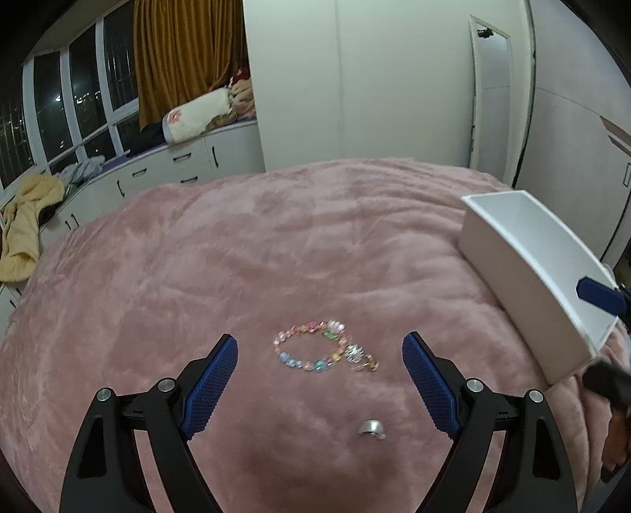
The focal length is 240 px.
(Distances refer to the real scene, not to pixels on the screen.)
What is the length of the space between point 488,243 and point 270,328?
31.3cm

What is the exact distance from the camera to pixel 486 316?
10.30 inches

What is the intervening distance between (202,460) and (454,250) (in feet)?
1.469

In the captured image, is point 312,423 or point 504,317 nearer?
point 312,423

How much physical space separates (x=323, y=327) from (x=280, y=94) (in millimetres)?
1009

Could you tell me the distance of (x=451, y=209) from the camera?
0.413 m

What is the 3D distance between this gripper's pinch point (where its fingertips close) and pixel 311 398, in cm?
13.0

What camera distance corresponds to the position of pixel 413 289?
30.9cm

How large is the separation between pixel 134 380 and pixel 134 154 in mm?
1735

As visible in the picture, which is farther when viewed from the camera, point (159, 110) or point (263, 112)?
point (159, 110)

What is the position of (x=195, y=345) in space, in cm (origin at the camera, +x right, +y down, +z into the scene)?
(-14.7, 8.9, 25.5)

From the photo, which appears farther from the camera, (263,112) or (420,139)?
(420,139)

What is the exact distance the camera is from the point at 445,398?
0.216ft

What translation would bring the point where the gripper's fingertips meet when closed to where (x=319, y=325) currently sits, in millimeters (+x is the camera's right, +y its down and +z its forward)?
(2, 29, 151)

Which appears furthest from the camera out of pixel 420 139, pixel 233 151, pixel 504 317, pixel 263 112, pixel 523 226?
pixel 233 151

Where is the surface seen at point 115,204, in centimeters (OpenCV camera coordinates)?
(-149.5, -49.6, 127.0)

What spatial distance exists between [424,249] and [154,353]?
41.5 centimetres

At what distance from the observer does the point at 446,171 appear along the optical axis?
1.809ft

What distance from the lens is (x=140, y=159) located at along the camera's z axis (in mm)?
1133

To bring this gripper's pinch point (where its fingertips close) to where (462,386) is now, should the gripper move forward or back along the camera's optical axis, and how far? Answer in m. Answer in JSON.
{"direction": "back", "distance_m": 0.063}

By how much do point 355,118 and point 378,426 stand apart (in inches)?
48.76

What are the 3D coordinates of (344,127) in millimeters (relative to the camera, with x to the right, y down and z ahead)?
(134, -719, 1050)

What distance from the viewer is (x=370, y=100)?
37.79 inches

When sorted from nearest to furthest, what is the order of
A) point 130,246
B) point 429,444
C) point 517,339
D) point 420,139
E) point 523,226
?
point 429,444, point 517,339, point 523,226, point 130,246, point 420,139

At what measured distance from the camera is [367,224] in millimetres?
406

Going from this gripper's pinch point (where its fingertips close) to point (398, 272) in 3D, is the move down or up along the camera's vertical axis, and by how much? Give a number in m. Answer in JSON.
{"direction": "up", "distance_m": 0.033}

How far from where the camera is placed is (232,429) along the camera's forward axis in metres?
0.191
